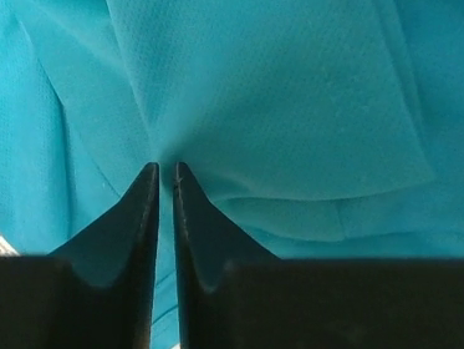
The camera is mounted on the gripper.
Question: L/R offset to the teal cloth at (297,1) from the tips?
A. right 35 millimetres
B. left 35 millimetres
Answer: A

Question: How far forward, along the gripper's axis, is the teal cloth from the tips of the jaws?
A. 23 millimetres
B. 11 millimetres
C. 2 millimetres
D. 5 millimetres
Answer: A

